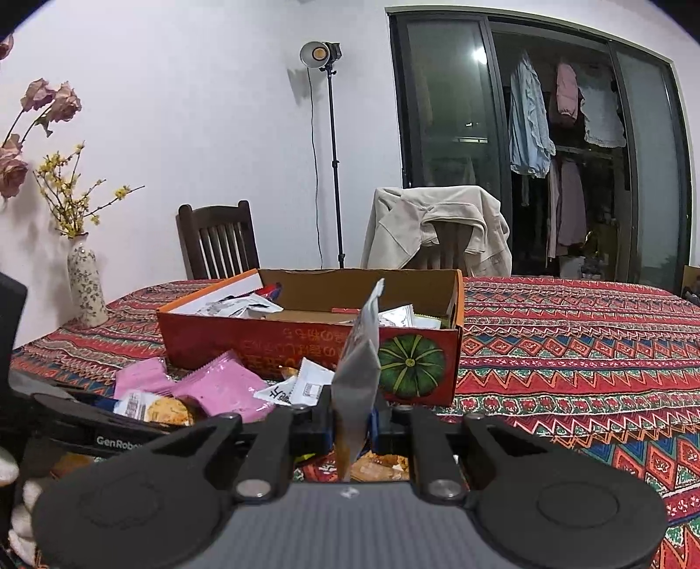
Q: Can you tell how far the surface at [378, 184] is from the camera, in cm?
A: Around 184.3 cm.
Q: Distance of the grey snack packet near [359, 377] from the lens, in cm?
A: 10.0 cm or so.
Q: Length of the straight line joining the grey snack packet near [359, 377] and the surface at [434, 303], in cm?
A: It's about 37.8 cm.
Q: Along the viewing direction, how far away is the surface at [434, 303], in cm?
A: Approximately 45.8 cm.
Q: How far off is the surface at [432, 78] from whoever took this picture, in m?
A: That's 1.654 m.
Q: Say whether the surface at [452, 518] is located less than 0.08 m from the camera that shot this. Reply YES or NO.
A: YES
